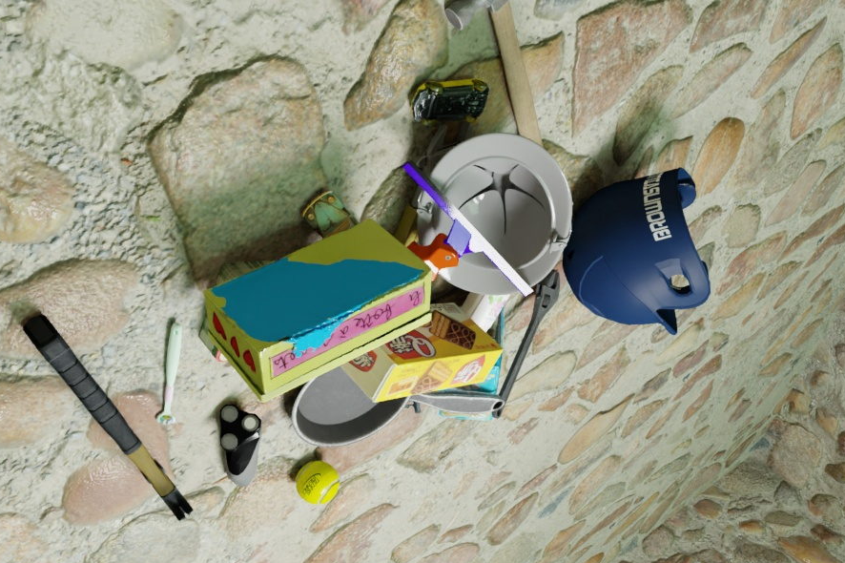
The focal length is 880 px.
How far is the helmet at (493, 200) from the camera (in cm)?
107.3
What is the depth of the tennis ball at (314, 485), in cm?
132.8
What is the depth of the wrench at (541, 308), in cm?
142.3
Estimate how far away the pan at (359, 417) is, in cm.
127.4
